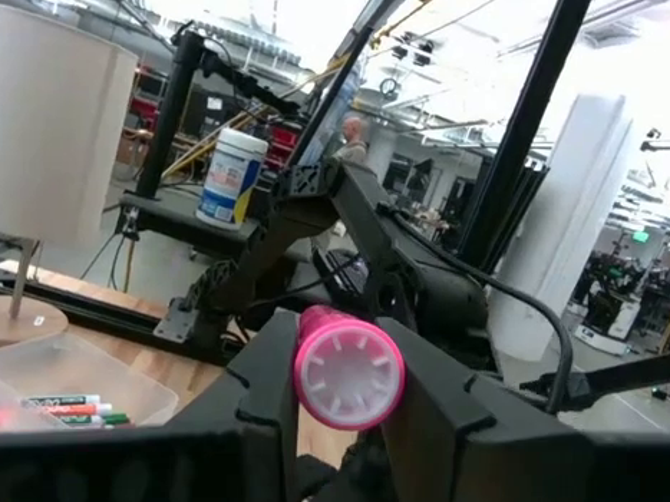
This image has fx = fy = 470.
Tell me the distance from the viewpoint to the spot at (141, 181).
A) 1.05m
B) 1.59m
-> A) 1.05m
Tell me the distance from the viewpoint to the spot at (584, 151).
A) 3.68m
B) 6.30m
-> A) 3.68m
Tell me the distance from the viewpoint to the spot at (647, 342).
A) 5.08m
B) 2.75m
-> A) 5.08m
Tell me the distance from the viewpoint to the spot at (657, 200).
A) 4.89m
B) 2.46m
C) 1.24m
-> A) 4.89m
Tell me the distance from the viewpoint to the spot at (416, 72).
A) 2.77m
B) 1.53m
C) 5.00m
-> C) 5.00m
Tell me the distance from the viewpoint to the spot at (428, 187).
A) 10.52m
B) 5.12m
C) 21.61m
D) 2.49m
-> B) 5.12m
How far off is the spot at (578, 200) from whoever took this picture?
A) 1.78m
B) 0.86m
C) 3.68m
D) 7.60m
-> C) 3.68m
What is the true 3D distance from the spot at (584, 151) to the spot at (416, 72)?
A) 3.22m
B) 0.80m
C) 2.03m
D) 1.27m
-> C) 2.03m
